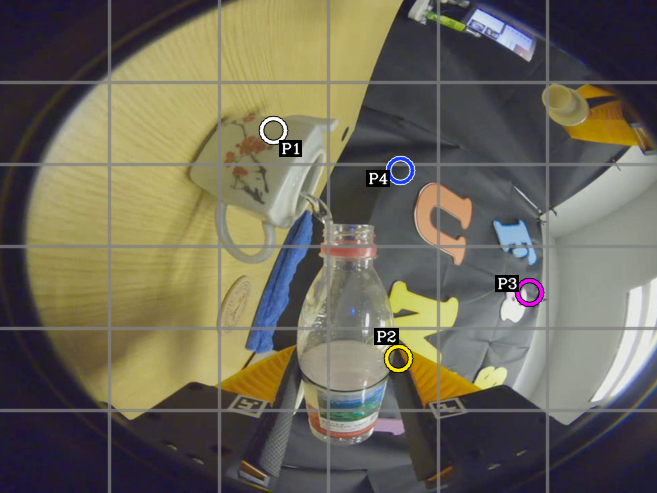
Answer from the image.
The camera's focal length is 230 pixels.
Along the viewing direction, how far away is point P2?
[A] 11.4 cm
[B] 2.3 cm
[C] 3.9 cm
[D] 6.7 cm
[A]
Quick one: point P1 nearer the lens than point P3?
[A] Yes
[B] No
[A]
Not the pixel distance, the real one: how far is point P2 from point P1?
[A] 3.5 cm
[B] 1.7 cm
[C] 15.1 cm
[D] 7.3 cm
[C]
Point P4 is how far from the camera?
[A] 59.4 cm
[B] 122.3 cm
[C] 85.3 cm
[C]
